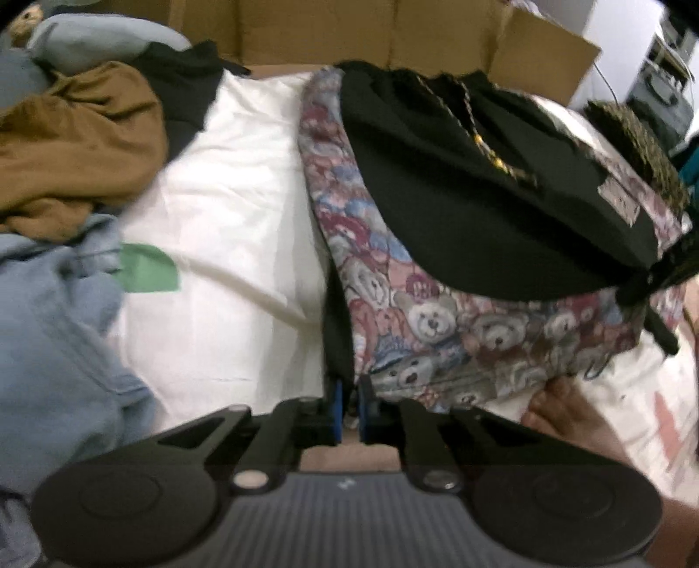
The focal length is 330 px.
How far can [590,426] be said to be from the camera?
176 mm

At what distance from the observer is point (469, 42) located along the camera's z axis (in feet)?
1.455

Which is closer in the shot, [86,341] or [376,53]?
[86,341]

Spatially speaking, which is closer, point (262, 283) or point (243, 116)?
point (262, 283)

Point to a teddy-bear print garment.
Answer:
(437, 323)

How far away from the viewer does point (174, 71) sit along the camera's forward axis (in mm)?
268

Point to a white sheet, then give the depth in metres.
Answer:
[227, 244], 0.244 metres

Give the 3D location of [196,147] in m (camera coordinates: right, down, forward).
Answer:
(-0.162, -0.171, 0.290)

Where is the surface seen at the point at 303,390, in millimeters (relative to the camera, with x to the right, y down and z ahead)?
(-29, 54, 205)

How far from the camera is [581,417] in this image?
185 mm

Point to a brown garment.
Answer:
(78,148)

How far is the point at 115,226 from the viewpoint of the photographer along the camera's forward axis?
21.6 centimetres

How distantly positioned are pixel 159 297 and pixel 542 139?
0.515 meters

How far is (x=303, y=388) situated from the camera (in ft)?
0.676

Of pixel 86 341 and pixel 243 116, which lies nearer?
pixel 86 341

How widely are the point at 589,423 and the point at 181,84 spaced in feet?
1.704

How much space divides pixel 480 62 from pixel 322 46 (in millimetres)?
320

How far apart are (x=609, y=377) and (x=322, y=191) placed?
12.21 inches

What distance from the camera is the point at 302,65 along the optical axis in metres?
0.503

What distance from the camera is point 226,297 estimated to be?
220 millimetres
